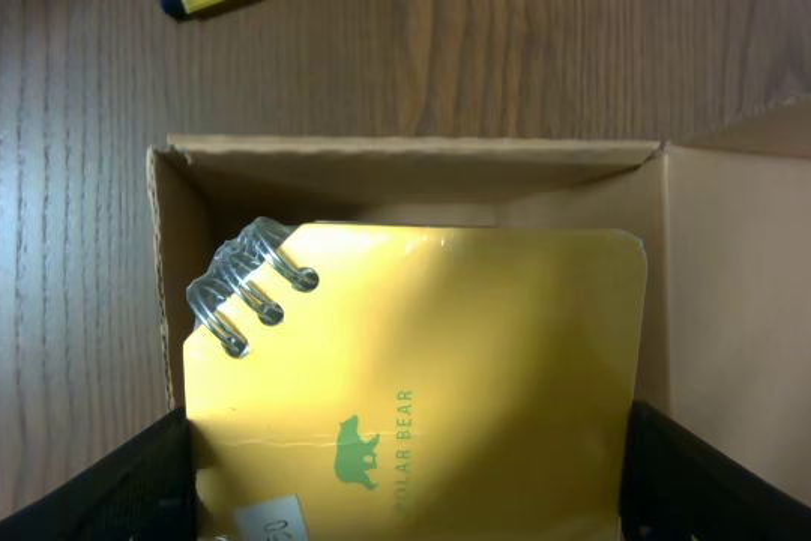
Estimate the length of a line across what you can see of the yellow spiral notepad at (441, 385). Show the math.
Physical size ~ 7.3 cm
Edge pixels: (185, 377), (631, 392)
Apparent size = sqrt((631 - 185)**2 + (392 - 377)**2) = 446 px
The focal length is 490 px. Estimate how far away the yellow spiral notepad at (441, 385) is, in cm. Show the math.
Distance = focal length * physical size / apparent size = 490 * 7.3 / 446 = 8.0 cm
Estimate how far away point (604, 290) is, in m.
0.080
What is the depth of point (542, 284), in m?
0.079
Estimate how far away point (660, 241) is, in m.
0.147
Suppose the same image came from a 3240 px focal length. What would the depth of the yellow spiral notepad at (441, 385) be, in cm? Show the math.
Distance = focal length * physical size / apparent size = 3240 * 7.3 / 446 = 53.0 cm
